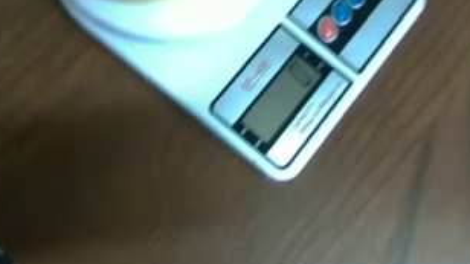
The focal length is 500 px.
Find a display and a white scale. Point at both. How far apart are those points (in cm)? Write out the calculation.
Display: pixel (273, 107), depth ≈ 28.0 cm
White scale: pixel (264, 46), depth ≈ 28.7 cm
Offset across the image ≈ 3.5 cm
Depth offset = 28.7 - 28.0 = 0.7 cm
Straight-line distance = √(offset across the image² + depth offset²) = √(3.5² + 0.7²) = 3.6 cm
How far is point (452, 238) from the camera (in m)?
0.280
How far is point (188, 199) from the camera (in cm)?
28.2
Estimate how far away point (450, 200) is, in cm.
28.6
